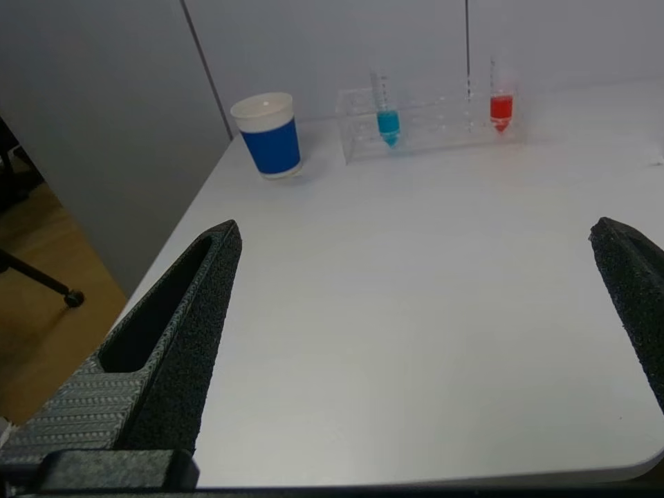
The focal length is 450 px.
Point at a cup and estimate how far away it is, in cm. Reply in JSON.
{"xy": [263, 115], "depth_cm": 54.4}
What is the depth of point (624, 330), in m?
0.327
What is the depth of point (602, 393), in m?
0.291
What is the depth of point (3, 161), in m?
2.518
